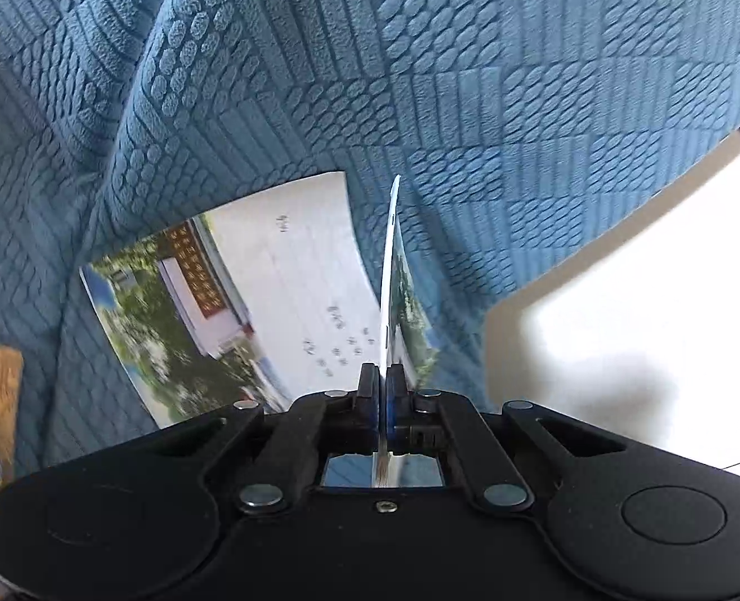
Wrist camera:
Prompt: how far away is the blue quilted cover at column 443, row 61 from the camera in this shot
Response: Close to 18 cm.

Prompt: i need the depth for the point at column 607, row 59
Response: I'd say 17 cm.

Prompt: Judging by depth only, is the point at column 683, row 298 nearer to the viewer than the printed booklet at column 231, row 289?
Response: no

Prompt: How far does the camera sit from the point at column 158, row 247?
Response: Somewhere near 23 cm.

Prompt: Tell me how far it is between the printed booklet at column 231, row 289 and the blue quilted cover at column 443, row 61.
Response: I get 18 cm.

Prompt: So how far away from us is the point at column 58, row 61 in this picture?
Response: 15 cm, roughly.

